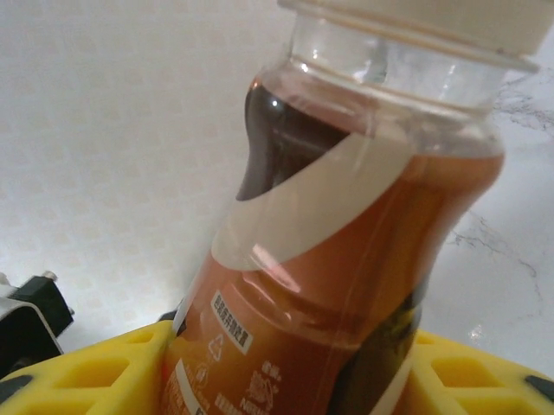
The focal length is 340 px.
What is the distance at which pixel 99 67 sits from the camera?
20.22 inches

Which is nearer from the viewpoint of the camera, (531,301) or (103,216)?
(531,301)

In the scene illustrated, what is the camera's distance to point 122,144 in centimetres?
56.4

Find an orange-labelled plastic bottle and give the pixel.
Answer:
(346,260)

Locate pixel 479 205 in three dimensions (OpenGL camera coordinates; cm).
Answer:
(19.3, 0.5, -32.3)

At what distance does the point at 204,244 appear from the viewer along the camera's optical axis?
0.69 meters

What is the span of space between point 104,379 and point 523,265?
30.6 centimetres

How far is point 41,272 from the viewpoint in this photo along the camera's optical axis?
591mm

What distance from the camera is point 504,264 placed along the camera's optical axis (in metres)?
0.28

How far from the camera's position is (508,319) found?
26.0 cm

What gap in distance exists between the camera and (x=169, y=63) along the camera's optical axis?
55.0cm

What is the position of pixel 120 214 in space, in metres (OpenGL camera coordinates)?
(-0.278, -0.008, -0.605)

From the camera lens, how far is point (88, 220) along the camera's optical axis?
586 mm

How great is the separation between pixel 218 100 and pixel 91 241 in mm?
337

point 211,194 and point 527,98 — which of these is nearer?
point 527,98

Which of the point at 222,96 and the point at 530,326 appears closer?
the point at 530,326

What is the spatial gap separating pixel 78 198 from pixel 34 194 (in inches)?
2.41

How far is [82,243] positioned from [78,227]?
0.03 meters
